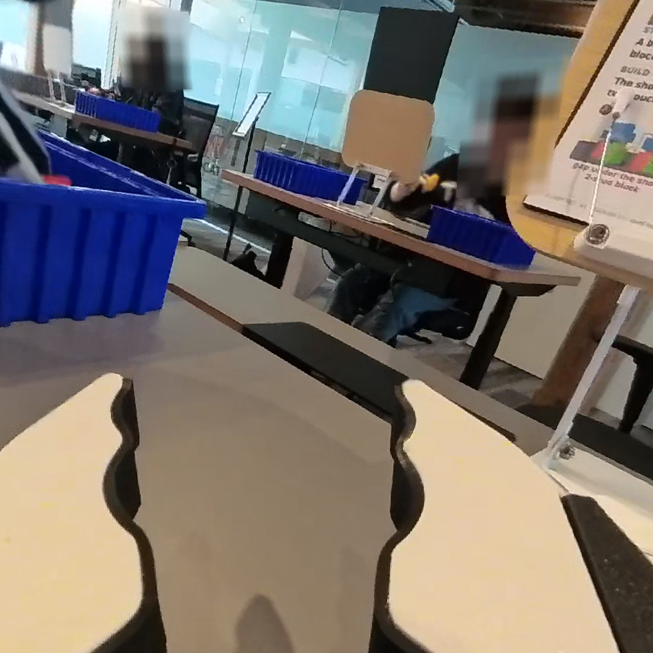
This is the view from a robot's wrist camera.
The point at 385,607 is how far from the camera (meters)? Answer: 0.07 m.
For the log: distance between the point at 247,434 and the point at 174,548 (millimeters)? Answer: 127 mm.
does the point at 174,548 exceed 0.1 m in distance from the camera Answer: Yes.
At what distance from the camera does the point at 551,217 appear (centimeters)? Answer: 40 cm.
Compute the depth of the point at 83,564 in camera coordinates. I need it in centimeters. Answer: 7 cm.
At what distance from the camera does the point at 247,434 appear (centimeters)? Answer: 36 cm.
